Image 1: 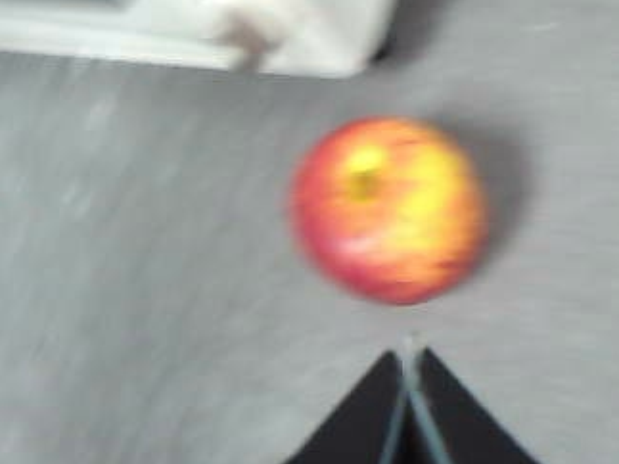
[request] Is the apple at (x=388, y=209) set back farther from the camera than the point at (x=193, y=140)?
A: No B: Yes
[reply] A
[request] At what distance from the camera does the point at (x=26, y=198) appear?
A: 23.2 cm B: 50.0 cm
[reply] B
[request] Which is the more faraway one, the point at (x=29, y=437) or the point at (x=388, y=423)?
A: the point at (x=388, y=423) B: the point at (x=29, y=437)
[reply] B
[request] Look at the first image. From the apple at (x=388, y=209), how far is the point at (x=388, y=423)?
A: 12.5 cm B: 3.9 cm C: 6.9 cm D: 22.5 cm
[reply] D
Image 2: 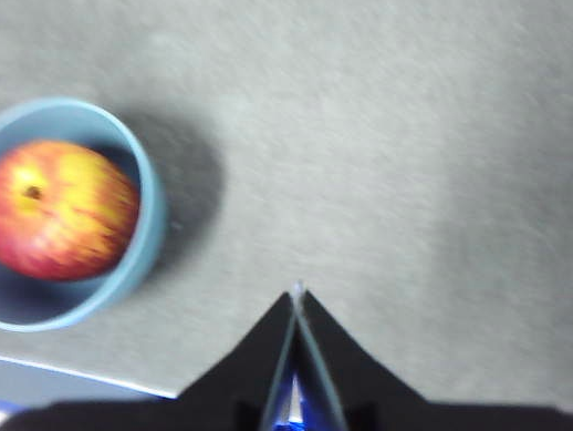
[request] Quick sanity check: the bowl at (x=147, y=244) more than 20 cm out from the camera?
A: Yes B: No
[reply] A
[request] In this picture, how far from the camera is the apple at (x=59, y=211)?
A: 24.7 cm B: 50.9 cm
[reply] A
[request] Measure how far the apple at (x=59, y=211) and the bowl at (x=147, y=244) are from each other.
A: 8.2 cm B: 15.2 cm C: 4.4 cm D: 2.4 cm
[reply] C
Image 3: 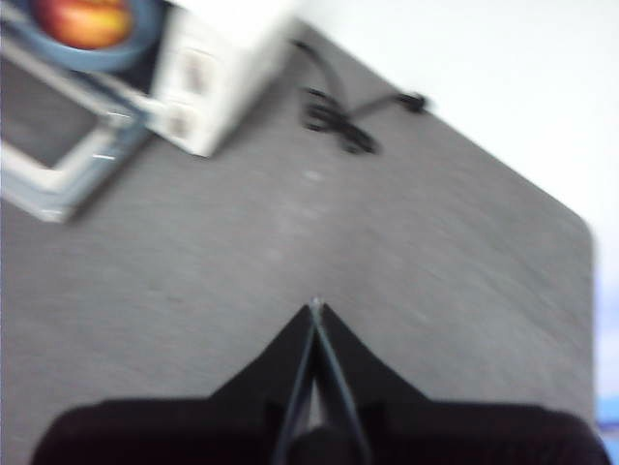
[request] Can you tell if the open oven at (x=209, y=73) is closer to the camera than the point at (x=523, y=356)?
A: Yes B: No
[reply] A
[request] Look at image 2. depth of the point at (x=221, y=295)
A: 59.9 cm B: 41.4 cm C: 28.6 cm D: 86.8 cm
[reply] C
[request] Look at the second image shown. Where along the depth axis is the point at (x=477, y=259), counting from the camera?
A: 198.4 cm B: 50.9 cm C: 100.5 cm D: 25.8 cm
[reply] D
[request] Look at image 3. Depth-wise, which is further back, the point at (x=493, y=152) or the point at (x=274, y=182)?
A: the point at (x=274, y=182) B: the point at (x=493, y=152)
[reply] B
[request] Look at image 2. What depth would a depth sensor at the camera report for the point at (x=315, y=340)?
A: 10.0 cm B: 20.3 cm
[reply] A
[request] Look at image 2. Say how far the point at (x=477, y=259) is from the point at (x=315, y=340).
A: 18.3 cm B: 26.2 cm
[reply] A
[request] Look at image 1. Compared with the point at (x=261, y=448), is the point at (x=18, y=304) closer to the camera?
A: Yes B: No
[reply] B
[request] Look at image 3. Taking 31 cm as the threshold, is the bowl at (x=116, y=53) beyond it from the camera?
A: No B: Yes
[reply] B
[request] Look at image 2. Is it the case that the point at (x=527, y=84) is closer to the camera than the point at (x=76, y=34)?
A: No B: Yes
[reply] B
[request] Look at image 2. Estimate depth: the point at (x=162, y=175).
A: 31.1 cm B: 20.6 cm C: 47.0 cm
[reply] A
